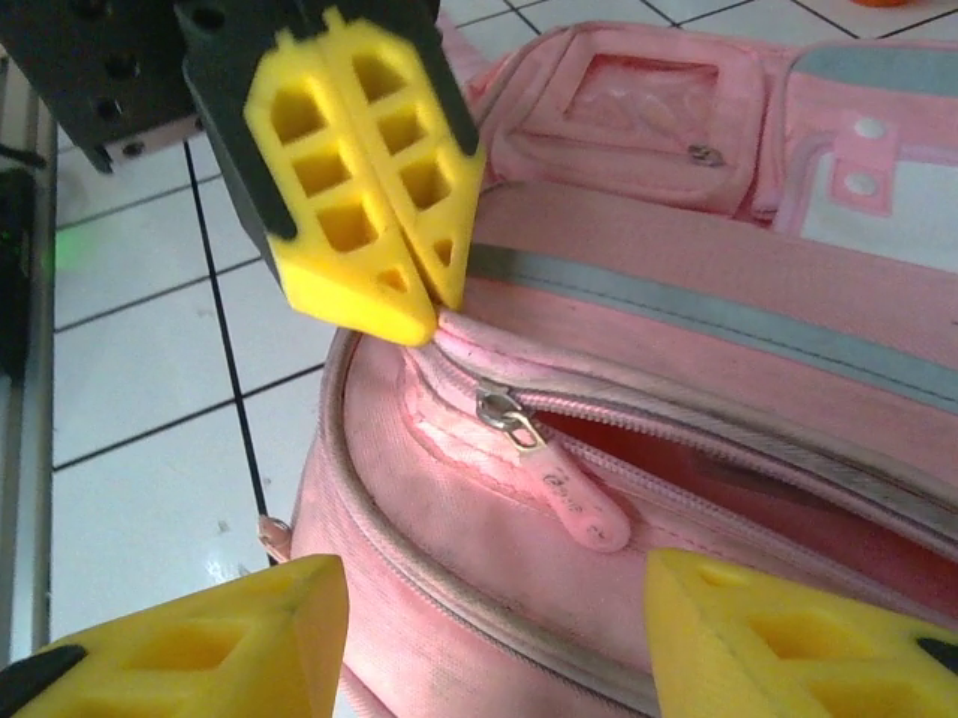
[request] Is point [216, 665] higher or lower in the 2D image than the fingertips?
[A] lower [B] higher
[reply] A
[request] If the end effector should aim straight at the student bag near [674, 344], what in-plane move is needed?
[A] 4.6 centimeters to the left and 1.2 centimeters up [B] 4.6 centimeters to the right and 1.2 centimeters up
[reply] B
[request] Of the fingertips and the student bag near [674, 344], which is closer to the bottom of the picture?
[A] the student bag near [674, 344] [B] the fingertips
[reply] B
